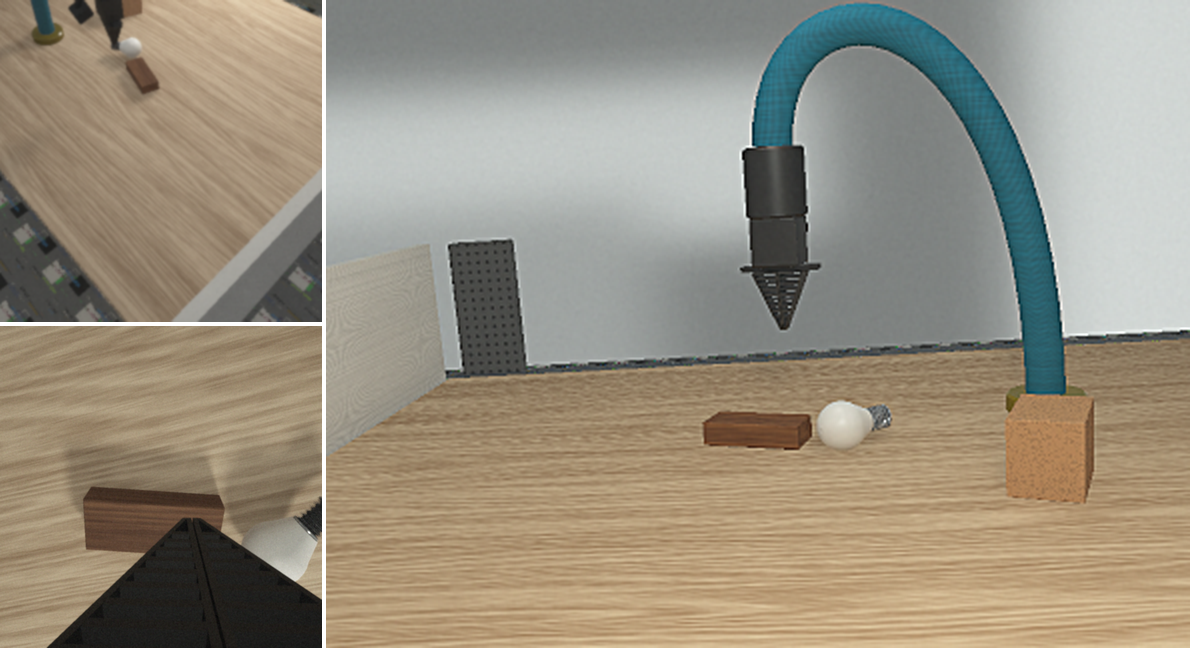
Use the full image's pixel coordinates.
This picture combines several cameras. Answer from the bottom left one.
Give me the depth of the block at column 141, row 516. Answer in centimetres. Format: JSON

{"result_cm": 20.9}

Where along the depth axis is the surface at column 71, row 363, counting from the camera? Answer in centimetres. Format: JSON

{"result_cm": 19.1}

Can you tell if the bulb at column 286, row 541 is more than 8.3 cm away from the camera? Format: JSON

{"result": true}

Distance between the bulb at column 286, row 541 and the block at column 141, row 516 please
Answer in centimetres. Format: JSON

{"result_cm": 11.1}

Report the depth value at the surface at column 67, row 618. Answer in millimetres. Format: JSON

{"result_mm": 292}

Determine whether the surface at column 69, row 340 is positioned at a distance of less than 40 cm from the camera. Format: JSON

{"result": true}

